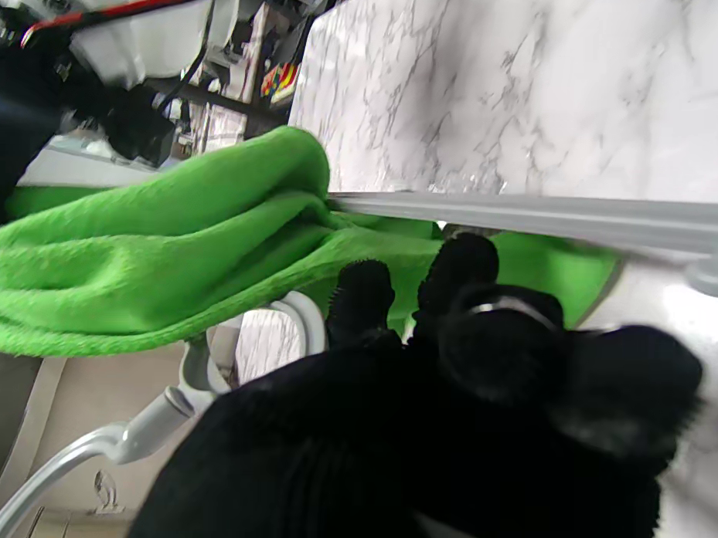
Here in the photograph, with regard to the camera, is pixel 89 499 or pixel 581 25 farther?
pixel 89 499

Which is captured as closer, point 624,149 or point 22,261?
point 22,261

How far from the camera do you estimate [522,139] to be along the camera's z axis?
25.8 cm

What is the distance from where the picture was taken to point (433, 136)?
0.346m

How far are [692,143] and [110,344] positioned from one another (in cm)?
23.7

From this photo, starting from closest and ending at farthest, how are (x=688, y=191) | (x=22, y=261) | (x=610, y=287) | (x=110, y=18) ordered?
1. (x=22, y=261)
2. (x=688, y=191)
3. (x=610, y=287)
4. (x=110, y=18)

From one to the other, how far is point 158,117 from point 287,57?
2.836 feet

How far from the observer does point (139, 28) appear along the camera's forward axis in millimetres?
270

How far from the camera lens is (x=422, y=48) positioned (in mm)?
389

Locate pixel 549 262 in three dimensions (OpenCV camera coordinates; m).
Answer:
(0.113, -0.003, 0.246)

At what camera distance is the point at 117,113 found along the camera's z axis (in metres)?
0.268

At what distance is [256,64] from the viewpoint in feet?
4.452

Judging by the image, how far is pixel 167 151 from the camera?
28.4 cm

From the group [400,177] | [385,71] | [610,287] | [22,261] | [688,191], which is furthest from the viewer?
[385,71]

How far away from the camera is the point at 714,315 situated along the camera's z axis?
153 mm

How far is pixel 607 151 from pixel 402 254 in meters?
0.113

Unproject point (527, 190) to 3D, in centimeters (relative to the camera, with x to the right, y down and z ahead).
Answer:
(9.9, -4.6, 24.7)

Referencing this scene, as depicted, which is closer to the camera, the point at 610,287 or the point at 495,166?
the point at 610,287

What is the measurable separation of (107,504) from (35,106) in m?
0.556

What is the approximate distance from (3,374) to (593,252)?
32.02 inches

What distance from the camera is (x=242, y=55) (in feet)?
4.833

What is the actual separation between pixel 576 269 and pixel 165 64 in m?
0.293

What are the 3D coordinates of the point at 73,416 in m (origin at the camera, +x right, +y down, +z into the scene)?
(-0.433, 0.224, 0.639)
